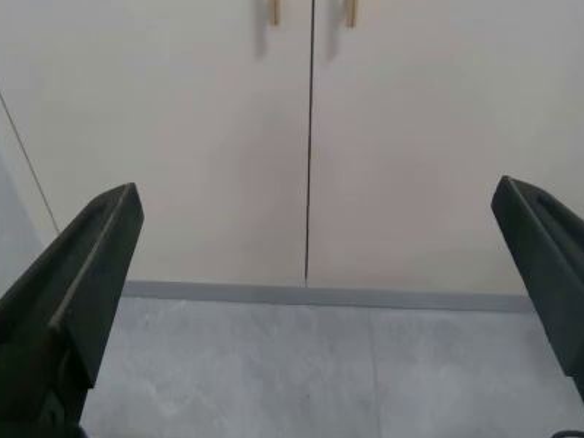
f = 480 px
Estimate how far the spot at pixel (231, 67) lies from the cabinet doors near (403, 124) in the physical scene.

24.1 centimetres.

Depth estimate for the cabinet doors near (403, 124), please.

64.3 centimetres.

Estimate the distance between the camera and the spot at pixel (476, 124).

63.9 centimetres.

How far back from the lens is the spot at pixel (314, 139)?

66.5 centimetres.

